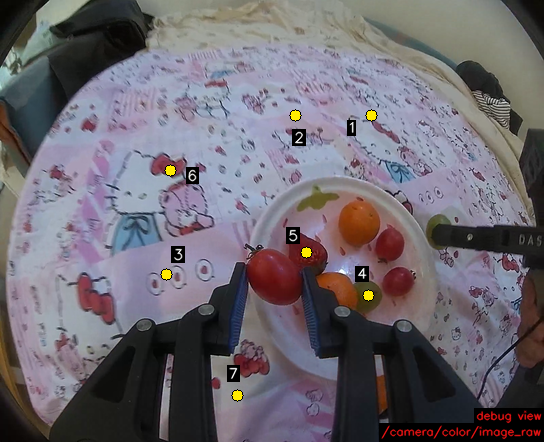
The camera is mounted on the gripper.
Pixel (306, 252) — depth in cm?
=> 16.7 cm
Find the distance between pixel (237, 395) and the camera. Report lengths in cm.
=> 11.5 cm
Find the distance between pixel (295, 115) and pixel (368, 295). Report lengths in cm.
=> 26.0 cm
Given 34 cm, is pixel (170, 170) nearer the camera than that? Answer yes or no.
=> yes
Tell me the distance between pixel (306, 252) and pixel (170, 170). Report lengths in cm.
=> 16.0 cm
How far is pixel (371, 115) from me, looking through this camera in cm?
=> 31.1 cm
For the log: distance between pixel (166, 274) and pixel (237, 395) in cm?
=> 11.2 cm
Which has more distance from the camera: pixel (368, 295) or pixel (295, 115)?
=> pixel (295, 115)
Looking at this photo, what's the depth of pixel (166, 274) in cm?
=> 14.8 cm
